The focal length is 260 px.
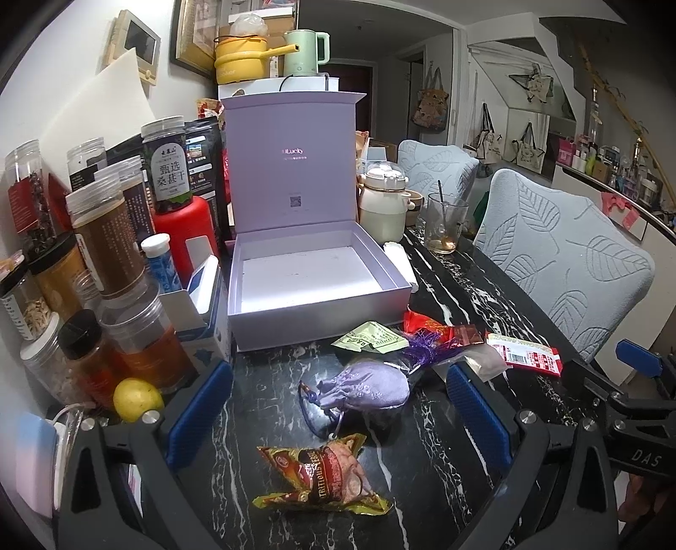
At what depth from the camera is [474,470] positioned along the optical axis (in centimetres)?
17.1

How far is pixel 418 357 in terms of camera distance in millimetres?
240

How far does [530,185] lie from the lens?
43.7 cm

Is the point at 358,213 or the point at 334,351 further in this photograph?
the point at 358,213

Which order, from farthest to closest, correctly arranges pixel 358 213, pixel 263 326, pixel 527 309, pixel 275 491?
1. pixel 358 213
2. pixel 527 309
3. pixel 263 326
4. pixel 275 491

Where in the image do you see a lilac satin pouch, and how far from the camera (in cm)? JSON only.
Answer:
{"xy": [368, 387], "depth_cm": 19.2}

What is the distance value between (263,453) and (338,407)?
0.237ft

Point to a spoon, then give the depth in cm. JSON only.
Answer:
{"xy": [446, 224], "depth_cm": 46.3}

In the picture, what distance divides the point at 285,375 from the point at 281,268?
0.21 metres

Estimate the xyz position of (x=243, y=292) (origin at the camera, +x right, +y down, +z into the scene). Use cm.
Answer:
(-14.3, 0.9, 37.9)

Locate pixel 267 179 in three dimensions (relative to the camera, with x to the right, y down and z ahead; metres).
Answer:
(-0.117, -0.180, 0.399)

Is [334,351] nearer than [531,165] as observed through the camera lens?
Yes

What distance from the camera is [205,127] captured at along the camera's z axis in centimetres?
33.6

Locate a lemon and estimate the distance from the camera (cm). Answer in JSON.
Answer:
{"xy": [137, 400], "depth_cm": 17.1}

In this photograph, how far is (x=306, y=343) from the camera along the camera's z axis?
30.8 cm

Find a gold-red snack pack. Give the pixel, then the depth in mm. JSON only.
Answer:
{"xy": [334, 474], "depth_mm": 147}

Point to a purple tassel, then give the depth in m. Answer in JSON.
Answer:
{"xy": [423, 349], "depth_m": 0.255}

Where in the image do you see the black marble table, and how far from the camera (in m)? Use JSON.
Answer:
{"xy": [486, 296], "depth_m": 0.389}

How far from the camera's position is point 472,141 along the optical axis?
1.66 meters

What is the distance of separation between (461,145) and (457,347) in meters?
2.03

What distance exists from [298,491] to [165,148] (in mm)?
353

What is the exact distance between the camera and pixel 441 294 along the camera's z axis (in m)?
0.39

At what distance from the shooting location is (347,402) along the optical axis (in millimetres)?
193
